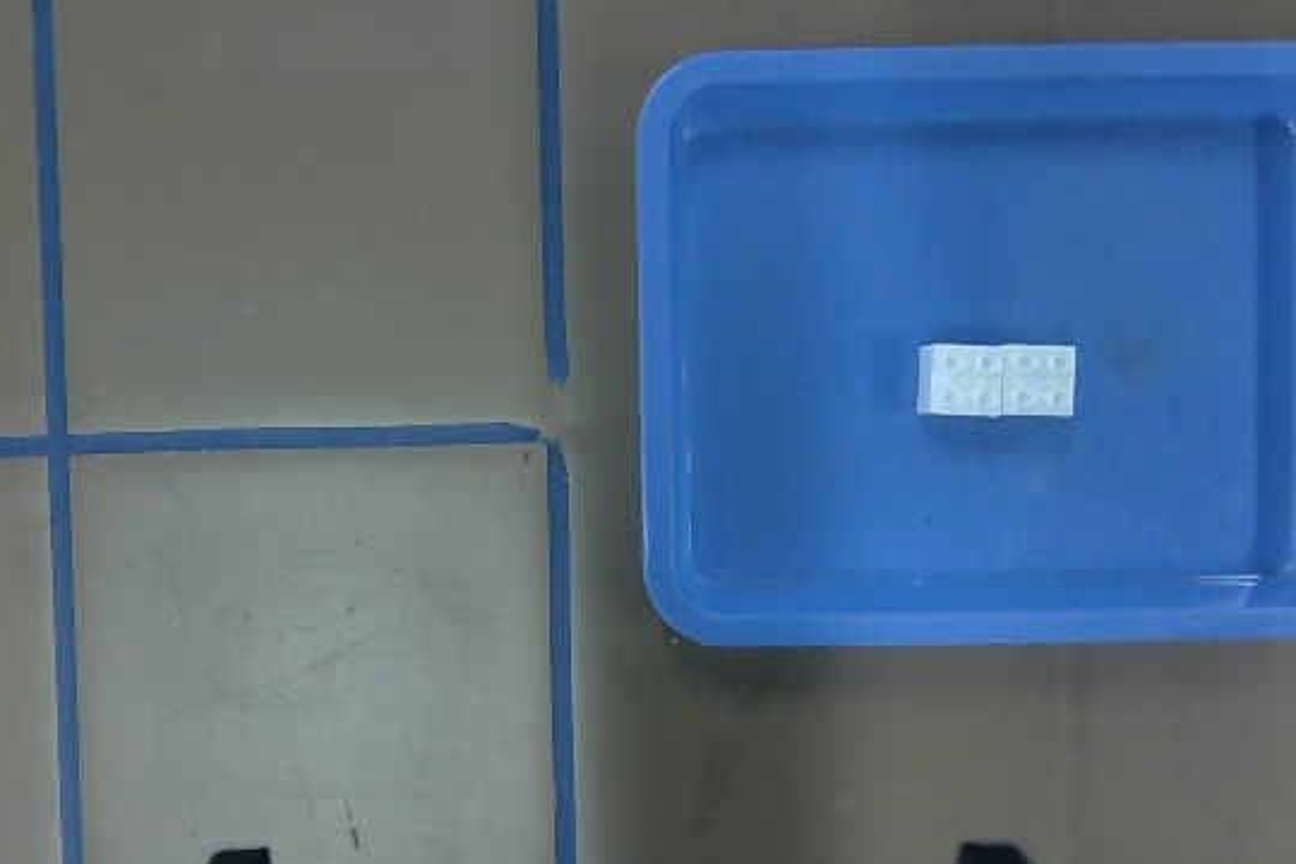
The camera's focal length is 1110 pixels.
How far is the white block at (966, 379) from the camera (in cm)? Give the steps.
True size ≈ 3.6 cm
Opposite edges: (921, 378), (1002, 381)
Size in pixels = √((1002 - 921)² + (381 - 378)²) = 81 px
Depth = focal length · true size / size in pixels = 1110 · 3.6 / 81 = 49.3 cm
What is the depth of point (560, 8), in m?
0.525
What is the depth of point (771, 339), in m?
0.527
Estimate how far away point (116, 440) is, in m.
0.535
